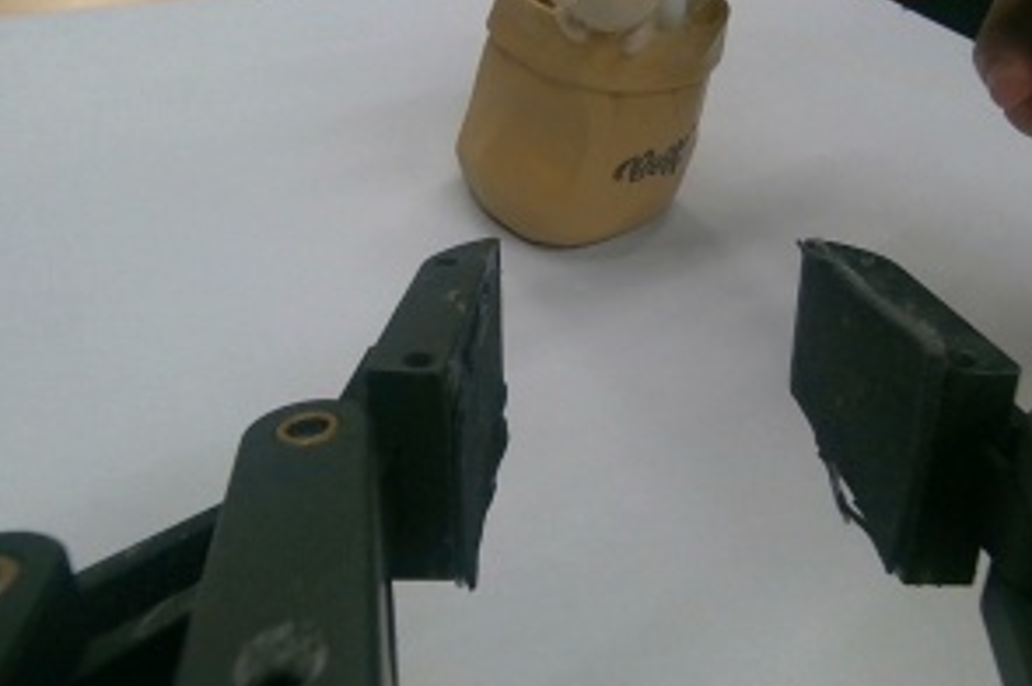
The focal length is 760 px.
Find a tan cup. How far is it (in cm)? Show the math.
Location: (575, 141)
Edge pixels: (476, 78), (695, 138)
Size in pixels = sqrt((695 - 476)^2 + (138 - 78)^2) = 227 px
Actual size ≈ 7.6 cm
Distance from the camera = focal length * actual size / size in pixels = 760 * 7.6 / 227 = 25.4 cm
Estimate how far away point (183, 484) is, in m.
0.175
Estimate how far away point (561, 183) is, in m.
0.243
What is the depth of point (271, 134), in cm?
28.6
